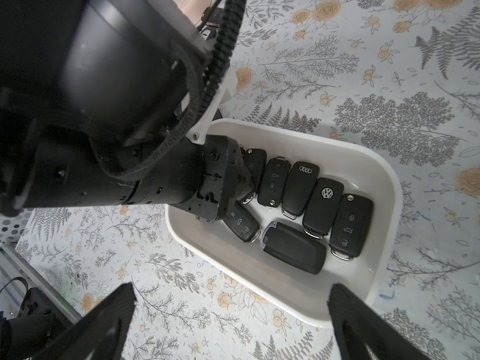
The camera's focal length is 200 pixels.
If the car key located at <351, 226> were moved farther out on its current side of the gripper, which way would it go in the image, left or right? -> Right.
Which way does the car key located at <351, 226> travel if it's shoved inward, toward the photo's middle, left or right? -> Left.
